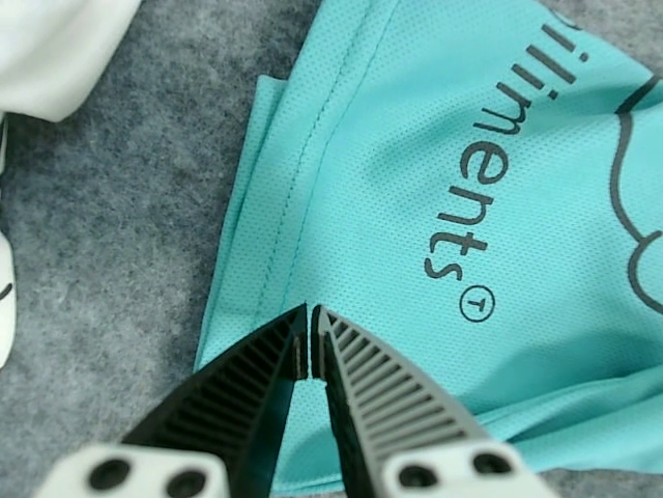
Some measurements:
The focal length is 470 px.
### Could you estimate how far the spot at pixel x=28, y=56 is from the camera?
I'd estimate 10.3cm.

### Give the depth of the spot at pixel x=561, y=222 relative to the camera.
It's roughly 14.5cm from the lens.

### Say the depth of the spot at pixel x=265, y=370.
Maybe 10.4cm.

